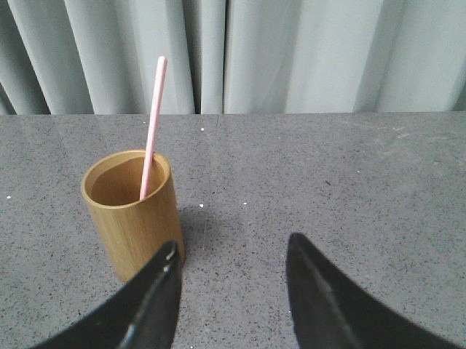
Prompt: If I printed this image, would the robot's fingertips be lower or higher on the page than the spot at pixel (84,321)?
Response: In the image, the robot's fingertips appear higher than the spot at pixel (84,321).

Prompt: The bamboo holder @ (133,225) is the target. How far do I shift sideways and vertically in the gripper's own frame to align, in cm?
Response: Aligning the claw with the bamboo holder @ (133,225) in the end effector's frame takes 9 centimetres to the left and 9 centimetres down.

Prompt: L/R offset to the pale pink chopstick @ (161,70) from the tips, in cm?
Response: Around 7 centimetres to the left.

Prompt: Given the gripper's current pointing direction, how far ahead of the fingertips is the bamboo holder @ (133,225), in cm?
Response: Approximately 17 centimetres.

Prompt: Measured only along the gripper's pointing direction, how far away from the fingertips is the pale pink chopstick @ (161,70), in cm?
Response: Something like 25 centimetres.

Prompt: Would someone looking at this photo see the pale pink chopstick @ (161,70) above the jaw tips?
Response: Yes.

